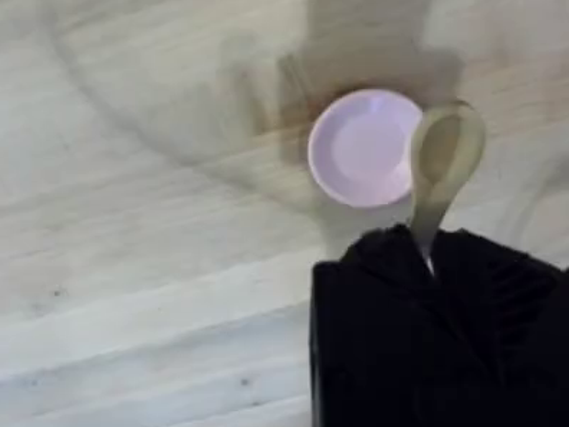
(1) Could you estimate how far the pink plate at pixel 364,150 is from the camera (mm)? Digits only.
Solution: 335
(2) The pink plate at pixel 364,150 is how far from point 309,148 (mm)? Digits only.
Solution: 37
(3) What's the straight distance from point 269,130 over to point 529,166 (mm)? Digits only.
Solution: 177
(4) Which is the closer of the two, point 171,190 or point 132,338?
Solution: point 171,190
